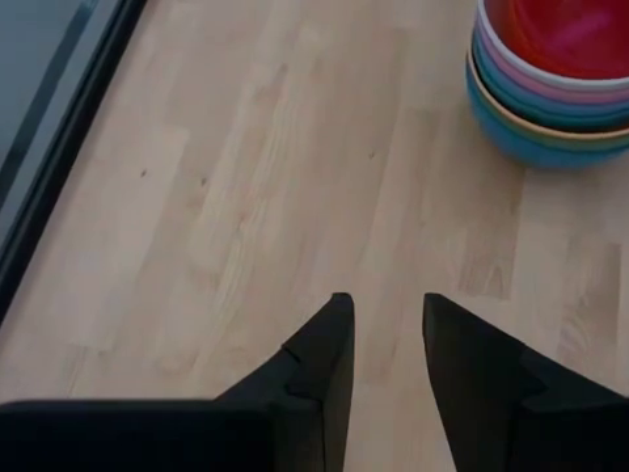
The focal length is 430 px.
in the picture how much farther away the surface at 250,76 is than the surface at 455,206
(in centimeters) No need to be exact. 10
How far away from the viewer does the surface at 211,106 sit? (in centimeters) No need to be exact. 48
Depth reading at the surface at 333,64? (in centimeters) No need to be exact. 46
Which is farther away in this picture, the surface at 151,175 or the surface at 430,429? surface at 151,175
distance camera the surface at 142,260
(in centimeters) No need to be exact. 44
how far between the surface at 142,260 and the surface at 430,429
(in centimeters) No need to be exact. 31
Estimate the distance that separates the surface at 250,76 and the surface at 211,106. (in centimeters) No need to be exact. 5
